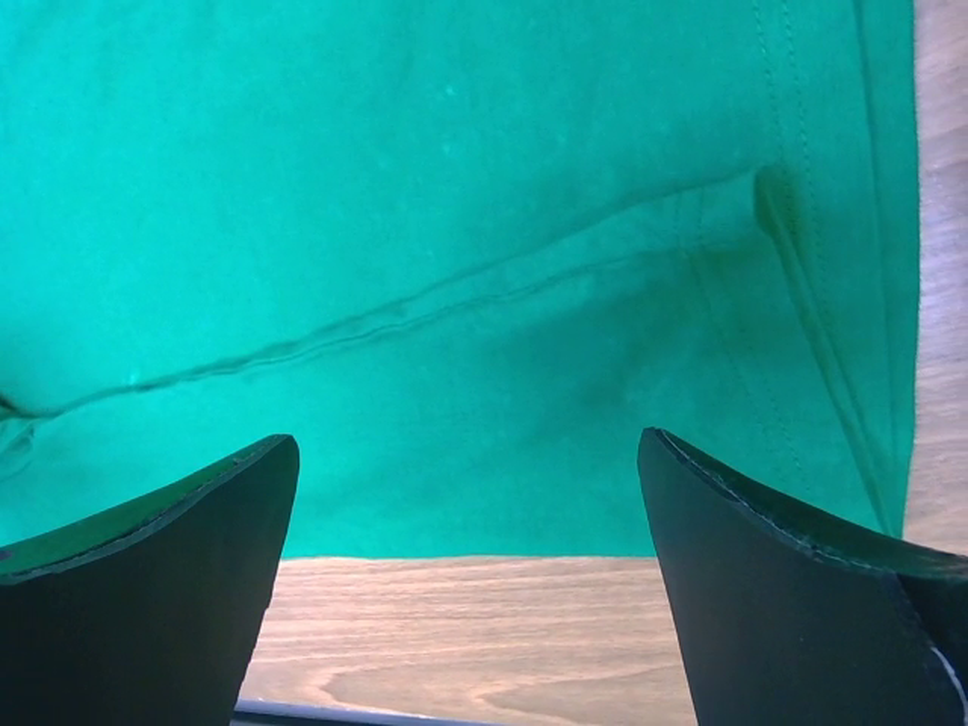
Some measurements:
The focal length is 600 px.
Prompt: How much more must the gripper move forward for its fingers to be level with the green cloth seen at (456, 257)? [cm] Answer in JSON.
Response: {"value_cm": 7.4}

